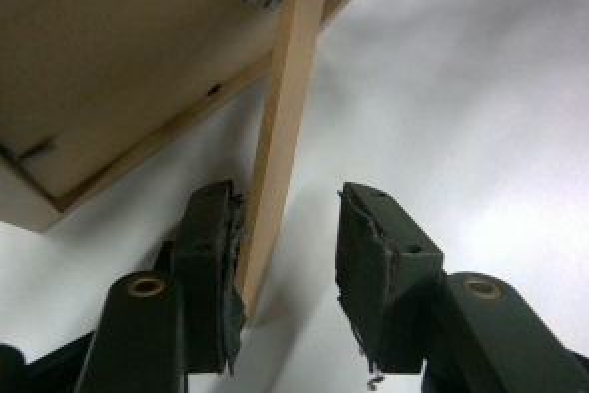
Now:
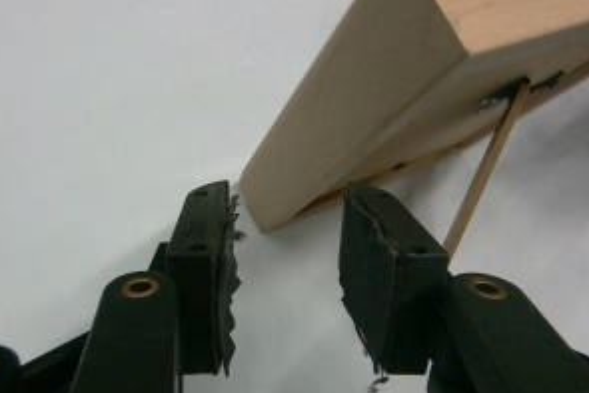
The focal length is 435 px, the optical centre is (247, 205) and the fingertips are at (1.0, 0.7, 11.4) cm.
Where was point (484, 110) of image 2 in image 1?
[275, 1]
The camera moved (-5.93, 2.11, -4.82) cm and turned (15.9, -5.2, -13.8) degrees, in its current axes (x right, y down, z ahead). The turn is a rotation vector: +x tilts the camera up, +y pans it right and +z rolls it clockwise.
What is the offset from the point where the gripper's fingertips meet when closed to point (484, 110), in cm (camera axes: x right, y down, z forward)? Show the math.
Match in image 1: (275, 1)
Lens distortion: small
With the camera's turn undone = (275, 1) rotated by (-15.9, 5.2, 13.8) degrees = (342, 148)
Shift in x = 342 - 484 = -142 px
Pixels from centre = 342 - 247 = 95 px
Depth = (focal length × move right - pixels from centre × move ahead) / shift = (435 × (-5.93) - 95 × (-4.82)) / (-142) = (-2579.55 - (-457.9)) / (-142) = -2121.65 / (-142) = 14.9 cm
Right of the camera = (x - centre x) × depth / focal length = (484 - 247) × 14.9 / 435 = 8.1 cm
Down from the camera = (y - centre y) × depth / focal length = (110 - 205) × 14.9 / 435 = -3.3 cm
Offset = (right, down, depth) - fingertips = (8.1, -3.3, 14.9) - (1.0, 0.7, 11.4) = (7.1, -4.0, 3.5) cm
Between the fingers? no
